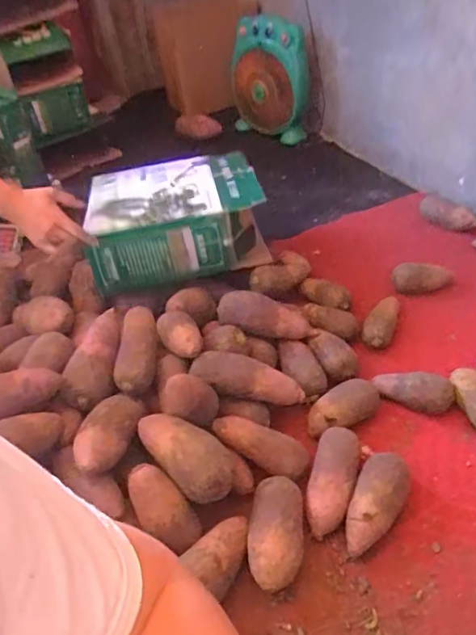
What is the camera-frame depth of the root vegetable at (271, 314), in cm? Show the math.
Opposite edges: (221, 297), (313, 334)
True size across the line of sight: about 19.8 cm
Size in the image = sqrt((313 - 221)^2 + (334 - 297)^2) = 99 px
Focal length: about 510 px
Depth = focal length * true size / size in the image = 510 * 19.8 / 99 = 102.0 cm
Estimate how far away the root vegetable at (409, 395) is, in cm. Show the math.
Opposite edges: (373, 383), (455, 396)
True size across the line of sight: about 15.3 cm
Size in the image = sqrt((455 - 373)^2 + (396 - 383)^2) = 83 px
Depth = focal length * true size / size in the image = 510 * 15.3 / 83 = 94.0 cm
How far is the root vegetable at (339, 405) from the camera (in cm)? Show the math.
Opposite edges: (307, 429), (378, 392)
True size across the line of sight: about 14.3 cm
Size in the image = sqrt((378 - 307)^2 + (429 - 392)^2) = 80 px
Depth = focal length * true size / size in the image = 510 * 14.3 / 80 = 91.2 cm
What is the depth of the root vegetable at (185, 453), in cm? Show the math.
Opposite edges: (150, 415), (223, 498)
True size across the line of sight: about 16.6 cm
Size in the image = sqrt((223 - 150)^2 + (498 - 415)^2) = 111 px
Depth = focal length * true size / size in the image = 510 * 16.6 / 111 = 76.3 cm
